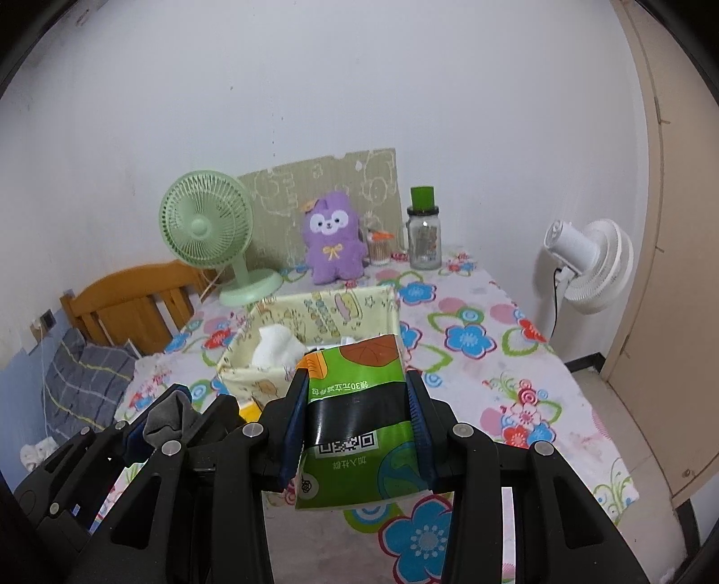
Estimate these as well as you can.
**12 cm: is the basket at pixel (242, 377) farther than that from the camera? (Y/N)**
Y

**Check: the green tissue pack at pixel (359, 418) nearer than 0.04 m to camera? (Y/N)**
N

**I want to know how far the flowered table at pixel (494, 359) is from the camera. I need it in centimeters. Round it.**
35 cm

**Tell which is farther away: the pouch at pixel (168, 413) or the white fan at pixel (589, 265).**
The white fan

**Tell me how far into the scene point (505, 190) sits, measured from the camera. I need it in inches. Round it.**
26 in

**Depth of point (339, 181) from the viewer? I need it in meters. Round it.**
0.65 m

